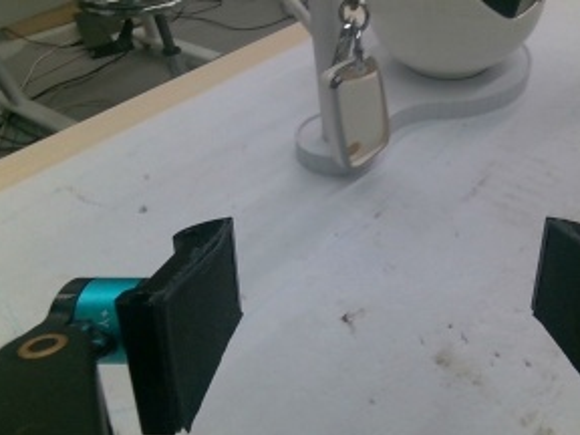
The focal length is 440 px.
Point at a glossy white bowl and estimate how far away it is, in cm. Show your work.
Location: (448, 37)
Edges: (379, 39), (524, 39)
Apparent size = 524 - 379 = 145 px
Real size: about 10.4 cm
Distance = focal length * real size / apparent size = 440 * 10.4 / 145 = 31.6 cm
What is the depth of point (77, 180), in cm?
30.3
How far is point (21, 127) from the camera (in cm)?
148.3
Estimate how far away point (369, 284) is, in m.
0.24
